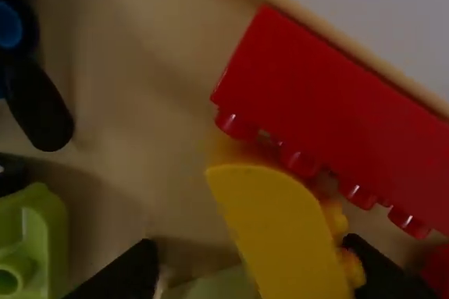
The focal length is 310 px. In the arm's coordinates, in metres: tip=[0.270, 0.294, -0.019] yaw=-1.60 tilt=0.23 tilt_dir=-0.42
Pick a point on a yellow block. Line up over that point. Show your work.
Yellow block: at (293, 245)
Going straight down, the gripper lands at: (250, 253)
Error right in the image ≈ 0.008 m
Error up in the image ≈ 0.016 m
Image right, in the arm's axes = (cos(yaw), sin(yaw)) = (cos(-1.60), sin(-1.60)) = (-0.029, -1.000)
Image up, in the arm's axes = (-sin(yaw), cos(yaw)) = (1.000, -0.029)
Move = error right × image right + error up × image up = 0.008 × (-0.029, -1.000) + 0.016 × (1.000, -0.029) = (0.016, -0.008) m
Goal = tip + move = (0.270, 0.294) + (0.016, -0.008) = (0.286, 0.286) m
Length of the move = √(0.016² + (-0.008)²) = 0.018 m
Lined up before moving (within 0.02 m)? 0.018 < 0.02, so yes
